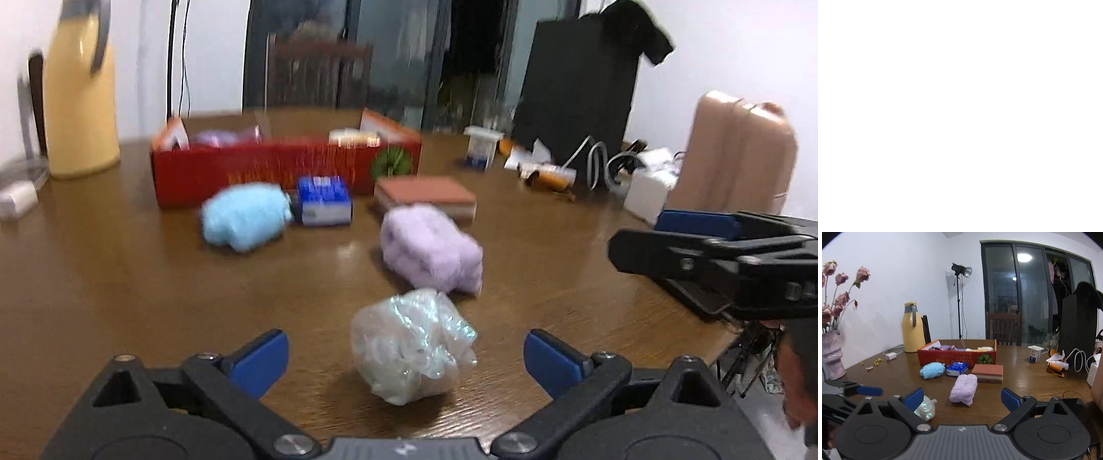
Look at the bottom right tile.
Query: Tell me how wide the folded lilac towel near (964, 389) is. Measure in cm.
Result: ~5.6 centimeters.
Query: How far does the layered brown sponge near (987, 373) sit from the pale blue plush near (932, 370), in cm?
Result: ~18.0 centimeters.
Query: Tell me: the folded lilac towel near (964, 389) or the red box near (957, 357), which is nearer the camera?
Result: The folded lilac towel.
